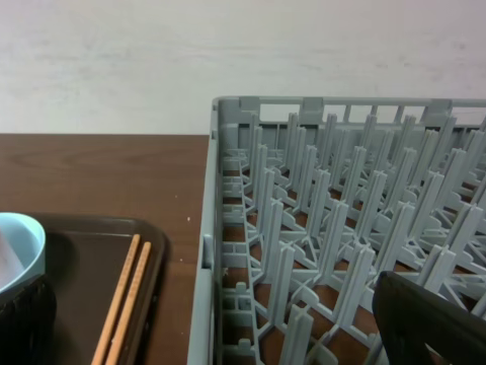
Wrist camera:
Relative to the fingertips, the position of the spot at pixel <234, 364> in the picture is lower.
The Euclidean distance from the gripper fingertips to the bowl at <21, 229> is 28.4 centimetres.
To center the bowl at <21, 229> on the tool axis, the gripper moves 18.0 centimetres left and 10.3 centimetres down.
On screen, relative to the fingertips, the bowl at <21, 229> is higher.
